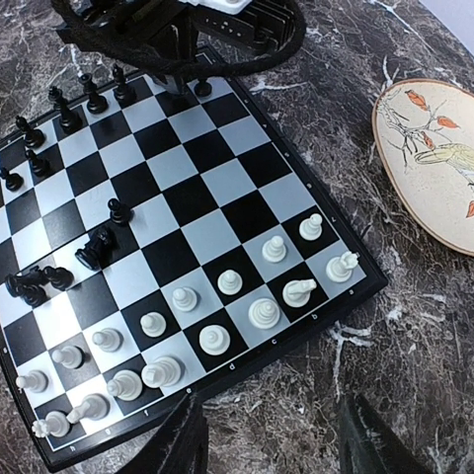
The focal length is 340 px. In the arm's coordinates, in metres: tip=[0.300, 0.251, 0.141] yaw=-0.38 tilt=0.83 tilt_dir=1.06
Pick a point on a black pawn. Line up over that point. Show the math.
Black pawn: pixel (12, 180)
Where the gripper would land: (248, 384)
Error right in the picture ≈ -0.201 m
Error up in the picture ≈ 0.139 m
Picture right, in the arm's axes = (cos(yaw), sin(yaw)) = (cos(-0.38), sin(-0.38)) = (0.929, -0.371)
Picture up, in the arm's axes = (-sin(yaw), cos(yaw)) = (0.371, 0.929)
Move = error right × picture right + error up × picture up = -0.201 × (0.929, -0.371) + 0.139 × (0.371, 0.929) = (-0.135, 0.204) m
Goal = tip + move = (0.300, 0.251) + (-0.135, 0.204) = (0.165, 0.455) m
Length of the move = √((-0.135)² + 0.204²) = 0.245 m
Lined up before the move (within 0.02 m)? 0.245 ≥ 0.02, so no
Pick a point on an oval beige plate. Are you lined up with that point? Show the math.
Oval beige plate: pixel (460, 170)
Where the gripper would land: (248, 384)
Error right in the picture ≈ 0.197 m
Error up in the picture ≈ 0.178 m
Picture right, in the arm's axes = (cos(yaw), sin(yaw)) = (cos(-0.38), sin(-0.38)) = (0.929, -0.371)
Picture up, in the arm's axes = (-sin(yaw), cos(yaw)) = (0.371, 0.929)
Move = error right × picture right + error up × picture up = 0.197 × (0.929, -0.371) + 0.178 × (0.371, 0.929) = (0.249, 0.092) m
Goal = tip + move = (0.300, 0.251) + (0.249, 0.092) = (0.549, 0.343) m
Length of the move = √(0.249² + 0.092²) = 0.265 m
Lined up (within 0.02 m)? 0.265 ≥ 0.02, so no
